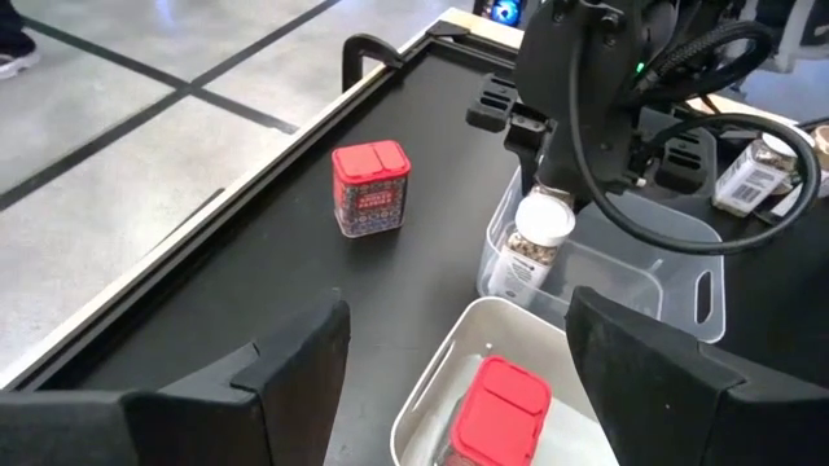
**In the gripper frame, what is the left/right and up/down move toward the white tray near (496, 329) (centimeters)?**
Move the gripper 5.0 cm right and 12.4 cm down.

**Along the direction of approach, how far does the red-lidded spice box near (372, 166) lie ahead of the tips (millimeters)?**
Around 285 mm forward.

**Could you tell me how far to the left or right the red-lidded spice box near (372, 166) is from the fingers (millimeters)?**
Close to 53 mm left.

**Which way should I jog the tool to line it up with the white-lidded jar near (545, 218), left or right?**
Looks like right.

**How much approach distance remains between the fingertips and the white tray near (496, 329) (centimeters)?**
18.6 cm more.

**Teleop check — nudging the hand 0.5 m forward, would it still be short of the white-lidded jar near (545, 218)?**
No.

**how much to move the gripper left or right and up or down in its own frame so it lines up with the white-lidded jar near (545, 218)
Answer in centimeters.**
It's 8.8 cm right and 4.2 cm down.

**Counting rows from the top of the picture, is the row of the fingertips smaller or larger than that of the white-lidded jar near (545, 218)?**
The row number is larger for the fingertips.

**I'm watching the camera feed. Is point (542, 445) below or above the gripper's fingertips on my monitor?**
Point (542, 445) appears below the gripper's fingertips in the photo.

